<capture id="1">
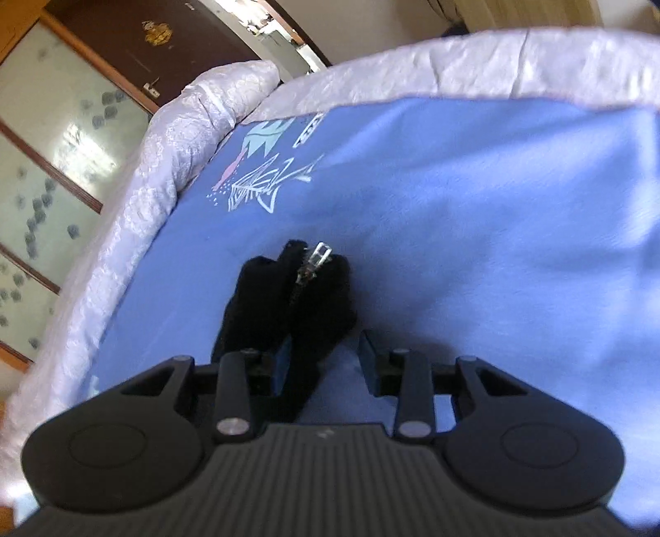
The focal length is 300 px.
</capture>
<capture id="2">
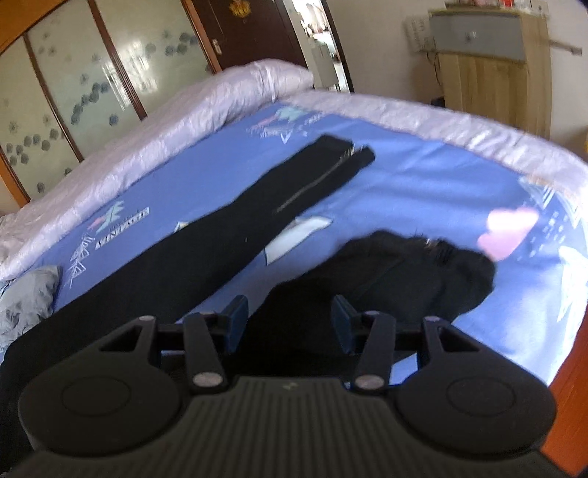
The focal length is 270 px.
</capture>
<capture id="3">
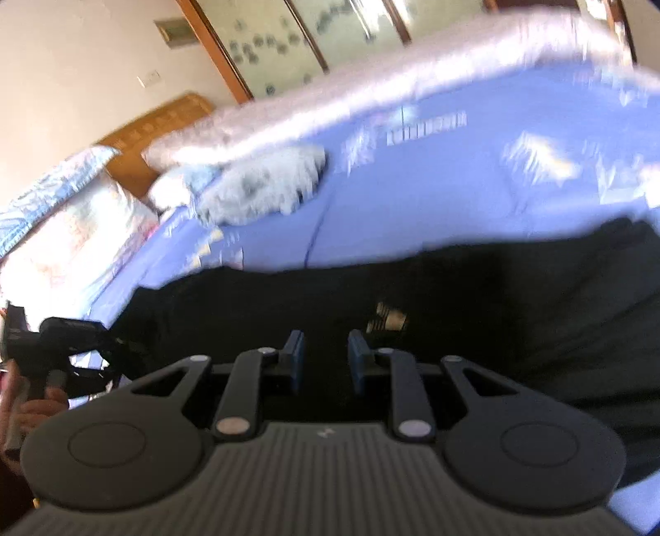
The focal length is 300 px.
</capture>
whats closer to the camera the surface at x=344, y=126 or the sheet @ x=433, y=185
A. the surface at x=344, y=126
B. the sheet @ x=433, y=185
B
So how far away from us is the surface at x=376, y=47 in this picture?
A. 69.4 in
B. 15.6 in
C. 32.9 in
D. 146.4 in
A
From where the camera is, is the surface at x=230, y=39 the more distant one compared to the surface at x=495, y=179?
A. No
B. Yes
B
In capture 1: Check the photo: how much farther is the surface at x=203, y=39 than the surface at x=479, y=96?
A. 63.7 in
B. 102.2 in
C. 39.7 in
A
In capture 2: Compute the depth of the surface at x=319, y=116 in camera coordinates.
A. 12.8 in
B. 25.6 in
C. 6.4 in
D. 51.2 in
B
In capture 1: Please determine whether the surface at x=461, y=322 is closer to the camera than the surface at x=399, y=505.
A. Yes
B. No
B
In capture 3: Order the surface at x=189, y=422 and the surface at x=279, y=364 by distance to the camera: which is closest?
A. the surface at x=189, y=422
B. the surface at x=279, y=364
A
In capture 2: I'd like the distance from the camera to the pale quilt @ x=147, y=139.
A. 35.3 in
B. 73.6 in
A
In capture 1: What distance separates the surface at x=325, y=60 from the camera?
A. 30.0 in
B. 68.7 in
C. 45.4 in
B
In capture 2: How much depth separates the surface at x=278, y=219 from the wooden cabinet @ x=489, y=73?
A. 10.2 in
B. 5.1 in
A
